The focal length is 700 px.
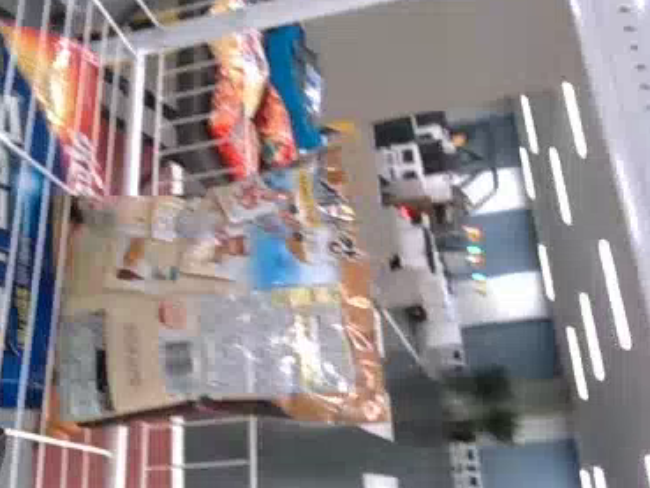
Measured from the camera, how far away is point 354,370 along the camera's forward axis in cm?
39.7

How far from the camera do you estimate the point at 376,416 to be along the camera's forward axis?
0.400 m

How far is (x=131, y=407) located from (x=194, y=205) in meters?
0.124

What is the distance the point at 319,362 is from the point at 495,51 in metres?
2.027

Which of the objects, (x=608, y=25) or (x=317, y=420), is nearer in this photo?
(x=317, y=420)

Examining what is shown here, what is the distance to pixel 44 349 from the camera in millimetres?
446

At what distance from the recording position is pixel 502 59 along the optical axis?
2255 millimetres

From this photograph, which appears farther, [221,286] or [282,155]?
[282,155]

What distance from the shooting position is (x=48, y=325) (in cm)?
44.9

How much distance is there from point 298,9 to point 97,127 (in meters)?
0.186

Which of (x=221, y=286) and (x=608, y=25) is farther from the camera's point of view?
(x=608, y=25)

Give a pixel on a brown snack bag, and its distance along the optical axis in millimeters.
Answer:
(212, 296), 387 millimeters

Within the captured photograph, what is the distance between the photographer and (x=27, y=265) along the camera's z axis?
1.464 ft

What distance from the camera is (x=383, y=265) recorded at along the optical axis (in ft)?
22.292

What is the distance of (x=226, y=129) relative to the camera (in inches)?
51.47

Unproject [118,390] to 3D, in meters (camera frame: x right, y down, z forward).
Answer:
(-0.116, 0.082, 0.383)

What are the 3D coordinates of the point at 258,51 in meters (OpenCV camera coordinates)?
(-0.146, -0.414, 1.490)

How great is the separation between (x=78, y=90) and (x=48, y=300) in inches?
6.59
